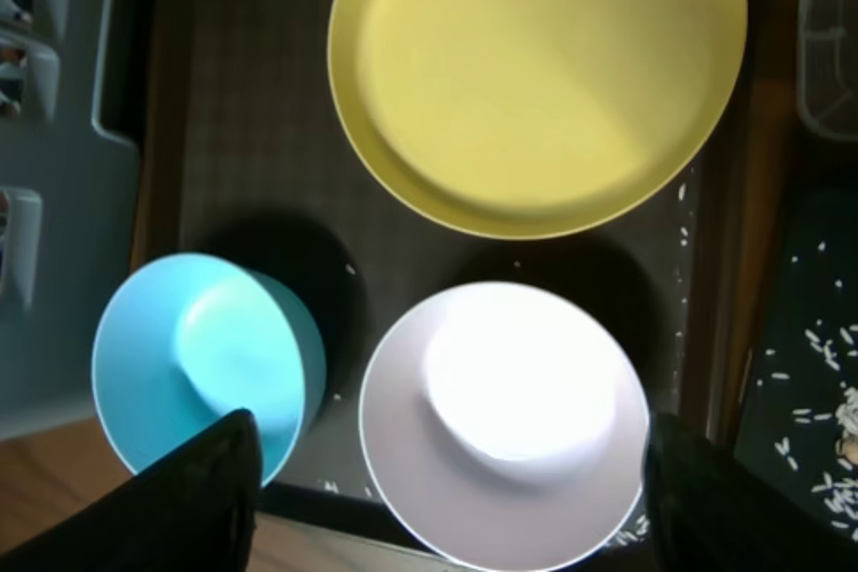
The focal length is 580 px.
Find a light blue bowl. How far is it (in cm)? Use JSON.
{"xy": [208, 349], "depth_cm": 31.8}
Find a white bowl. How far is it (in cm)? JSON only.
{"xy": [452, 466], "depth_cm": 27.1}
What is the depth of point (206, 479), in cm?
8.2
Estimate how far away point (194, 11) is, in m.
0.32
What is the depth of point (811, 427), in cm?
24.4
